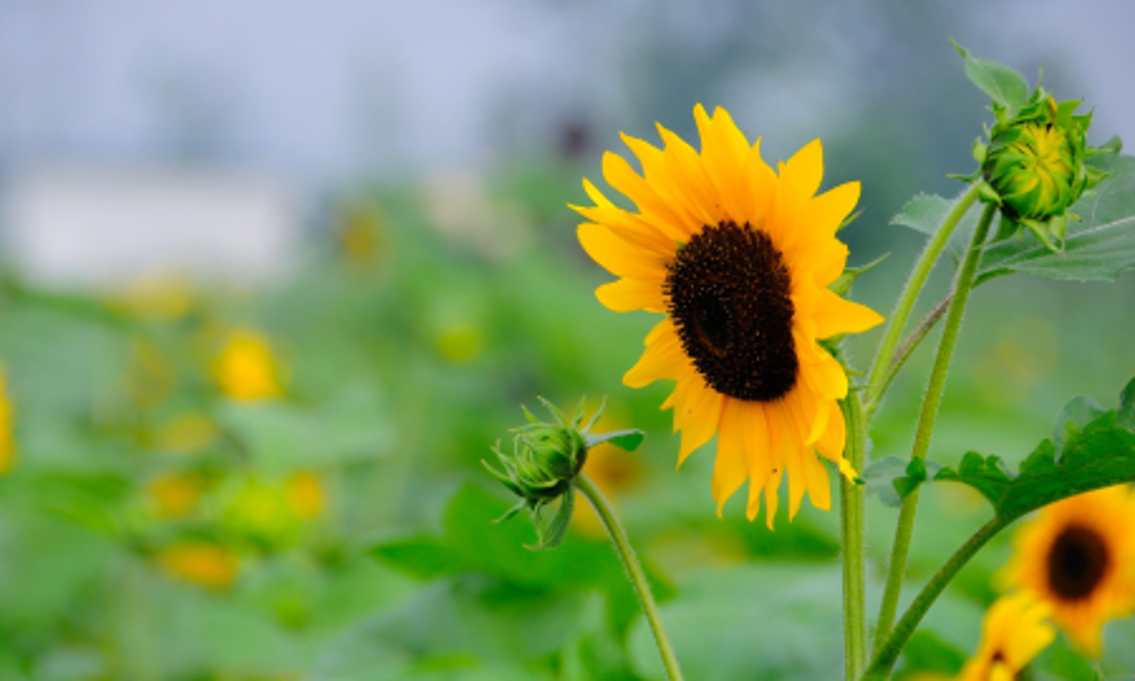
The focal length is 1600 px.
Q1. From the image, estimate how long the bright yellow bloom at (737, 303) really is.
A1. 13.2 cm.

Q2. Depth estimate for the green stem at (926, 422), please.
A2. 47.6 cm.

Q3. What is the longest dimension of the dark brown flower center at (735, 311)?
A3. 5.7 cm.

